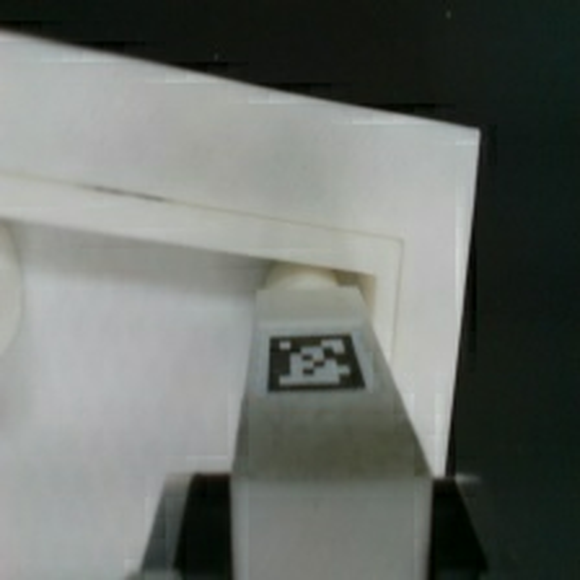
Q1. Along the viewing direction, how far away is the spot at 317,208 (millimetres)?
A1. Around 119 mm.

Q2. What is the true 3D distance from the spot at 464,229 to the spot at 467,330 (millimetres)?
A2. Around 43 mm.

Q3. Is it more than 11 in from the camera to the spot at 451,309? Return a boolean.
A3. False

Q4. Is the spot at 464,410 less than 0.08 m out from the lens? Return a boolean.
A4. False

